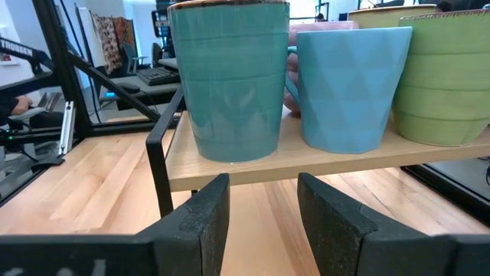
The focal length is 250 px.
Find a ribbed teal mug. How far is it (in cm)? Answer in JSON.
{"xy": [230, 77], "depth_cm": 17.8}
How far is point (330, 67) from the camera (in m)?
0.192
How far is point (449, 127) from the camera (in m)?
0.216
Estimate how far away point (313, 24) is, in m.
0.261
